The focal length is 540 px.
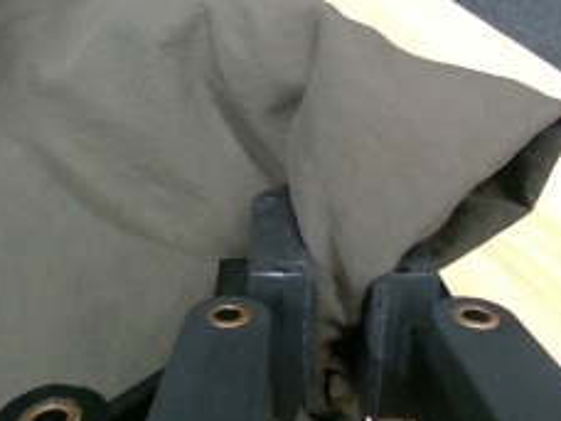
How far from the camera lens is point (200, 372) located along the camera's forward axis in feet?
0.198

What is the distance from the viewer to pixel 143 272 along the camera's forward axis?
0.139m

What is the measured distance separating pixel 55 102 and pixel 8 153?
0.069 feet

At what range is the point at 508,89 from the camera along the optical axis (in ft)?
0.317

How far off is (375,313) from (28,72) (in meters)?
0.141

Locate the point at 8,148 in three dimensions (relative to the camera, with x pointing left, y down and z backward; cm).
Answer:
(8.2, -1.9, -15.9)

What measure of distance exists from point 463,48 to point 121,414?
1.194ft

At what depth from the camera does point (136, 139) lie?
0.145 meters

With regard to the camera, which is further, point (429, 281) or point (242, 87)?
point (242, 87)

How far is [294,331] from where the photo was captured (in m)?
0.079

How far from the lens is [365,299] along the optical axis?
0.082 m

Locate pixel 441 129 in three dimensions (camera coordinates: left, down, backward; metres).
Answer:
(-0.027, -0.014, -0.090)

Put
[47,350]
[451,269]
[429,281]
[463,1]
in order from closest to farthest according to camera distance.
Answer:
[429,281]
[47,350]
[451,269]
[463,1]

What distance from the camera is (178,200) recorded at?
0.141 m

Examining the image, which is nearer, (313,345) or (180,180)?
(313,345)

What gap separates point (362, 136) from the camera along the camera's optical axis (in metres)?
0.090

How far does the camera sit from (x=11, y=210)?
0.148 meters

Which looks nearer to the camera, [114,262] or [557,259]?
[114,262]

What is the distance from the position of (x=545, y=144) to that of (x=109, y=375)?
0.337ft

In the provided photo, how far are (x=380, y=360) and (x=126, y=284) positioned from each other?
0.256 ft

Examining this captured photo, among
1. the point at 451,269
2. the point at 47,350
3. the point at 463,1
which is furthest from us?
the point at 463,1

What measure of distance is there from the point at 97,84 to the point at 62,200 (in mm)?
35

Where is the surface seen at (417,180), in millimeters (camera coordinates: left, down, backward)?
(-22, -5, -85)
